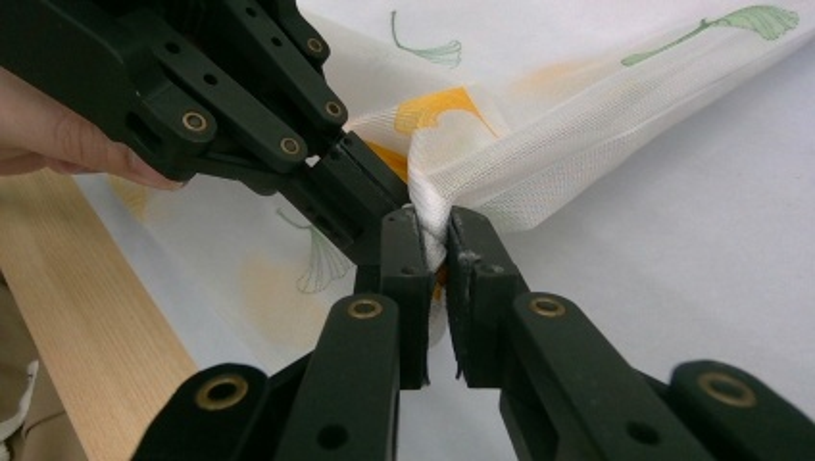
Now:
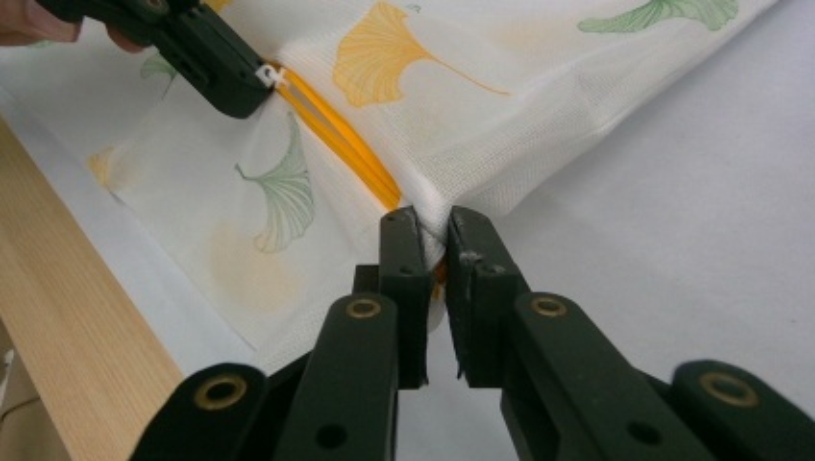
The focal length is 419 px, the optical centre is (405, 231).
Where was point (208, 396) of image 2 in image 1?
on the gripper
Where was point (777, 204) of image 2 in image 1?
out of view
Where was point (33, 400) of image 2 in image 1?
[59, 414]
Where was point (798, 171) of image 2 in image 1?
out of view
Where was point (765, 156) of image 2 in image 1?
out of view
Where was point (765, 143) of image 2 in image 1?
out of view
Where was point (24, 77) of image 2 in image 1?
hidden
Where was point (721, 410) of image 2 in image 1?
on the gripper
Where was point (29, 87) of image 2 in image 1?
hidden
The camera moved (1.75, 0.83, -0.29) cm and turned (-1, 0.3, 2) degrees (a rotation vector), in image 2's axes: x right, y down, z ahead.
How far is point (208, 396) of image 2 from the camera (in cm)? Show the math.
Same point in image 1: it moves with the camera, so can't triangulate
Depth ≈ 5.8 cm
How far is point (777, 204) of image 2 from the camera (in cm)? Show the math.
Same point in image 1: out of view, so can't triangulate
Depth ≈ 14.4 cm
